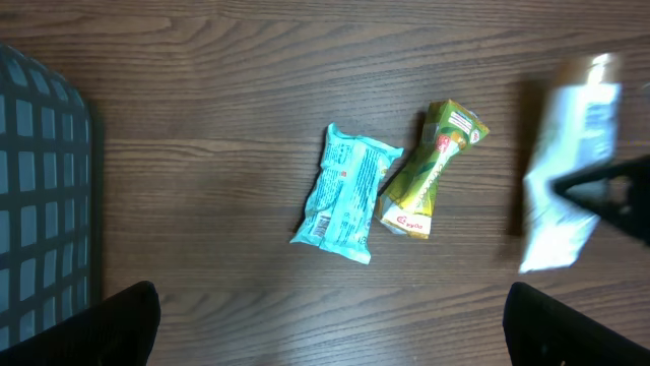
**Question:** How much more forward travel do the fingers need to be level with the barcode seen at (323, 219)? A rough figure will do.
**Answer:** ~0.21 metres

**Question:** How far is the teal packet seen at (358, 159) from the end effector fingertips? A rough figure will do.
**Answer:** ~0.24 metres

